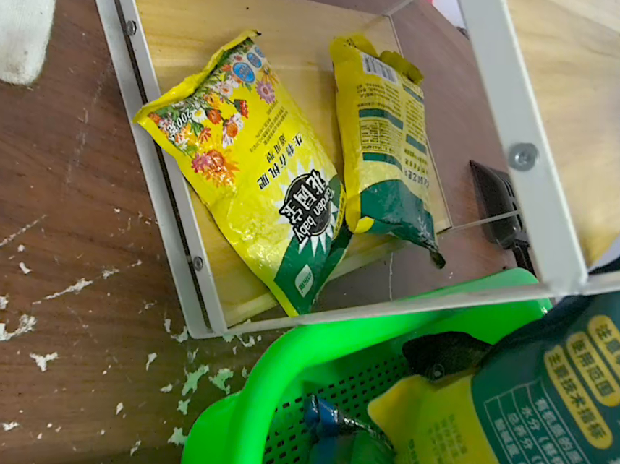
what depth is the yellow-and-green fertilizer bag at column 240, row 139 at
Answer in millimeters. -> about 260 millimeters
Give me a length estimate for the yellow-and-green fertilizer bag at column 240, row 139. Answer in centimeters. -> about 13.8 centimeters
